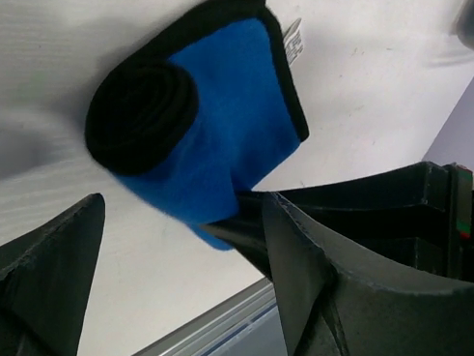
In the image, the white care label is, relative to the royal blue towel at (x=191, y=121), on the right.
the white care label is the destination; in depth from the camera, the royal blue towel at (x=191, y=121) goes farther
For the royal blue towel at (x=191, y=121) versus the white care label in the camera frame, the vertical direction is down.
